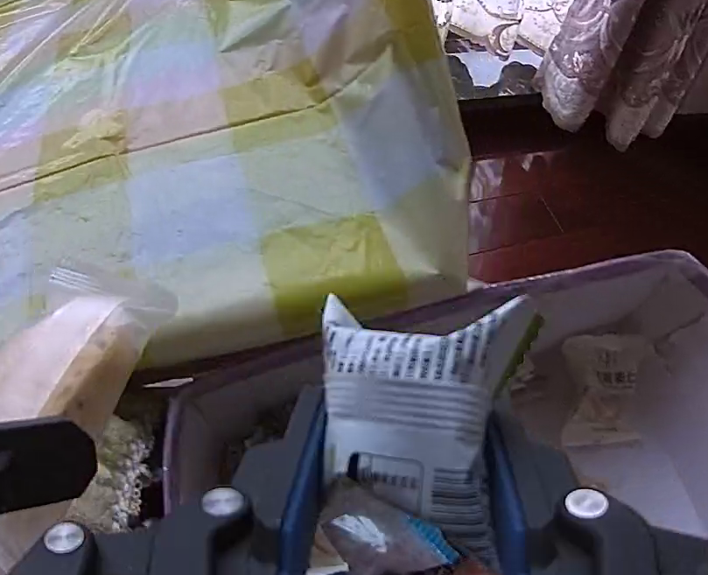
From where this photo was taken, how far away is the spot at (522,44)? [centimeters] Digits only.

113.0

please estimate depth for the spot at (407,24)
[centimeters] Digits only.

24.7

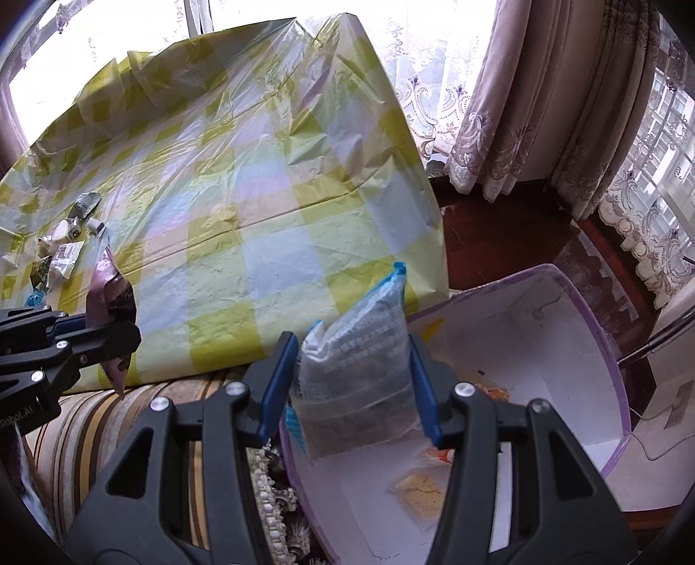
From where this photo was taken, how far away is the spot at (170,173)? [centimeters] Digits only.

28.1

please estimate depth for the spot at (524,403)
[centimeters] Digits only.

25.7

